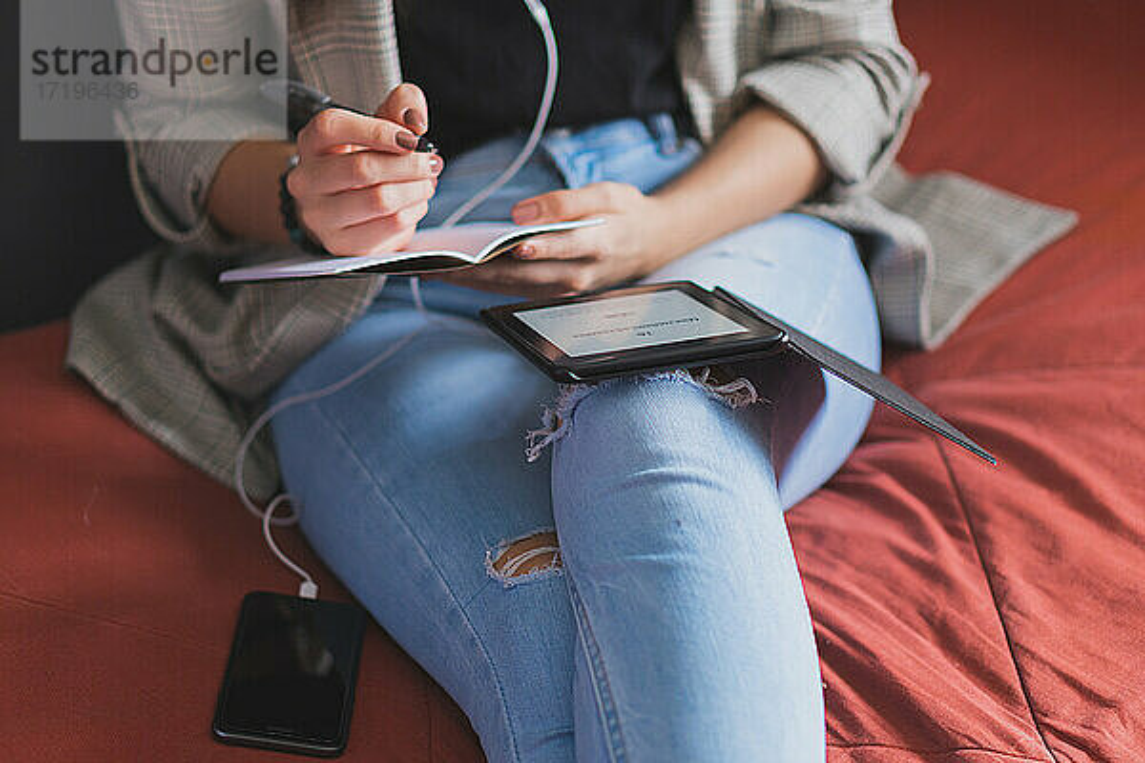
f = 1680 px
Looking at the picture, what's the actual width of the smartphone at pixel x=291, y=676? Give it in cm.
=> 7.6 cm.
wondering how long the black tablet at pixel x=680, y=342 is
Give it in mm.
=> 250 mm.
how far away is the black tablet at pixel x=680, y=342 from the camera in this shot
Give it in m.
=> 0.777 m.
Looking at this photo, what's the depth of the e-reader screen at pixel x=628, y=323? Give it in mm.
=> 798 mm.
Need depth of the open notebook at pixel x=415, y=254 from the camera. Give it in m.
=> 0.750 m.
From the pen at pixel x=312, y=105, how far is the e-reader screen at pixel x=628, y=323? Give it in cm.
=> 19.9 cm.
